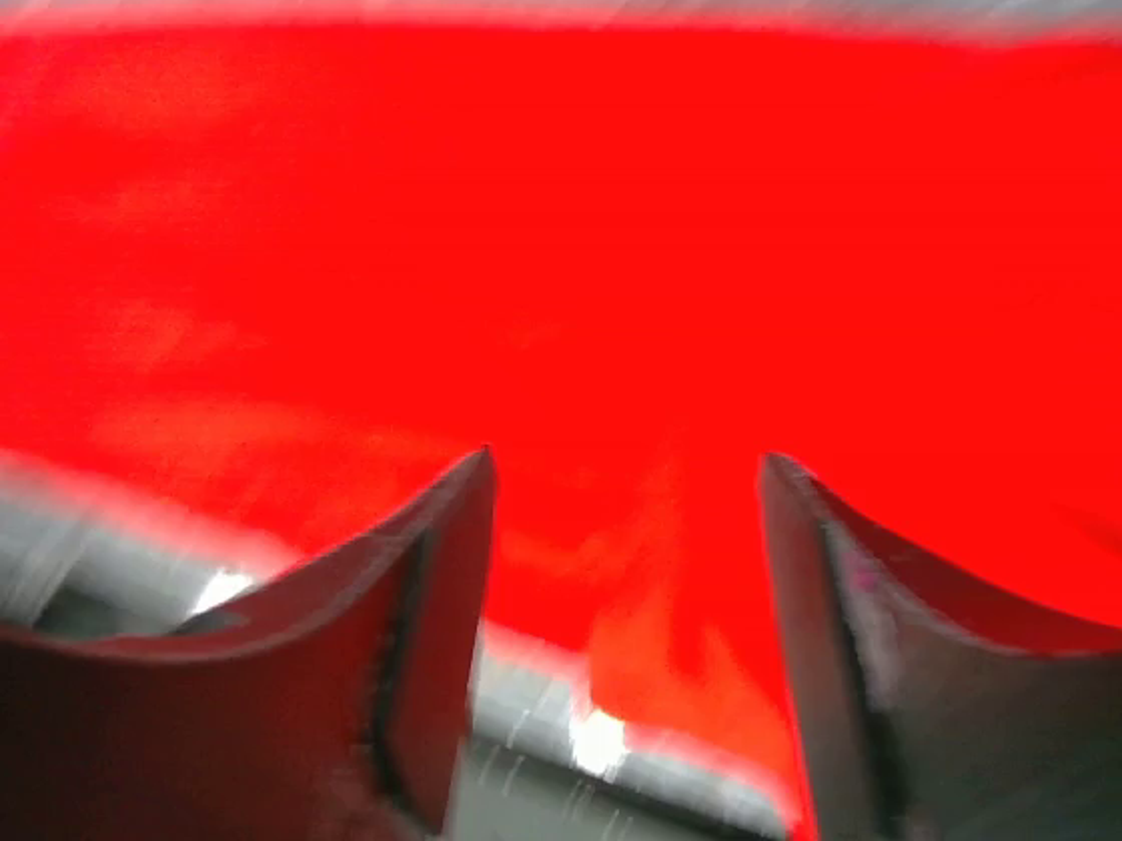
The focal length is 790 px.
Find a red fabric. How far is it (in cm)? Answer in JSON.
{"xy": [323, 255], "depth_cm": 29.7}
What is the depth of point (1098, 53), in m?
0.20
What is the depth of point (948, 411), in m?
0.23
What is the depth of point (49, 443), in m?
0.37
